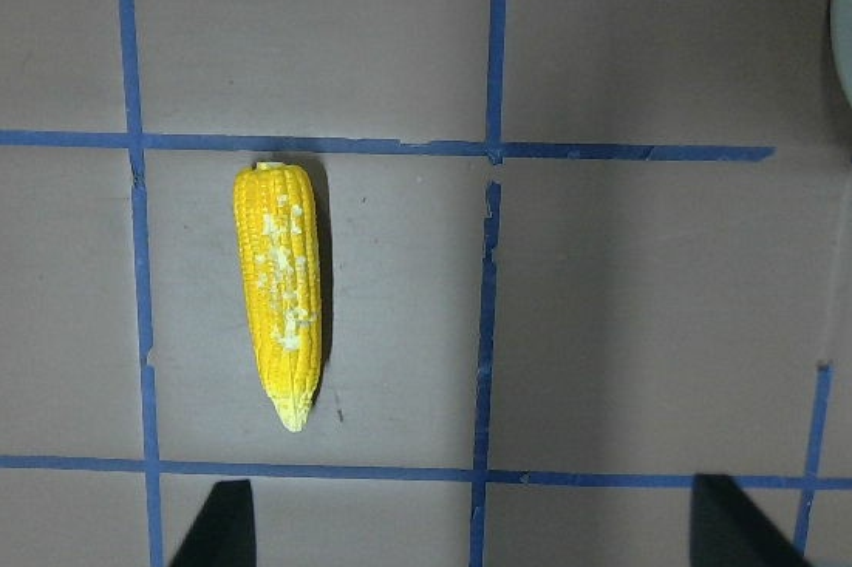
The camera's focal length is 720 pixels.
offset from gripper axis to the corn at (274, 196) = left: 9.8 centimetres; up: 5.1 centimetres
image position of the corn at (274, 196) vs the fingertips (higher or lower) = higher
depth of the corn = 43.8 centimetres
